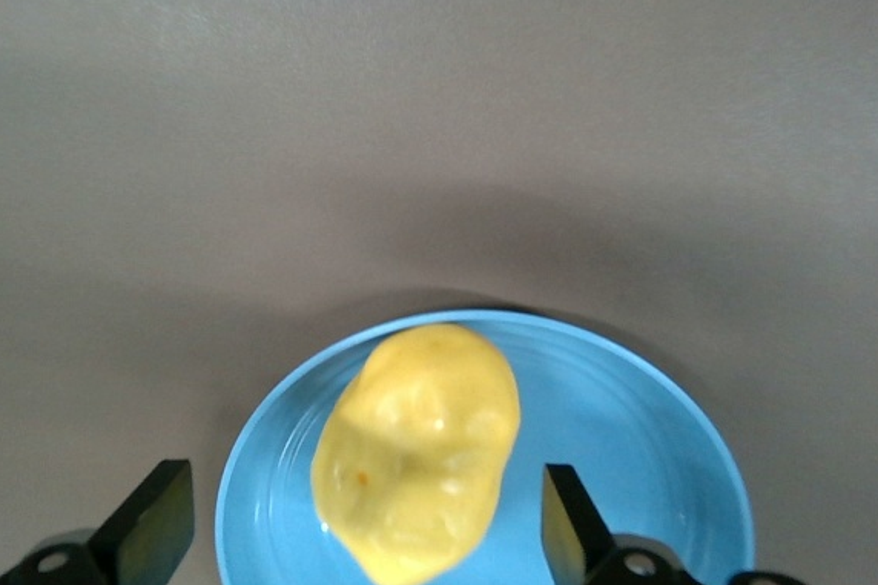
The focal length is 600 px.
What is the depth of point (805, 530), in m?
0.231
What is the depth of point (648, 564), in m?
0.102
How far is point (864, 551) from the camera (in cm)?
23.1
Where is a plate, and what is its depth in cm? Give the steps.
Position in the image: (600, 410)
Edge pixels: (226, 468), (736, 468)
Size in pixels = 736 - 226 = 510 px
Actual size ≈ 18.1 cm
Depth = focal length · actual size / size in pixels = 600 · 18.1 / 510 = 21.3 cm
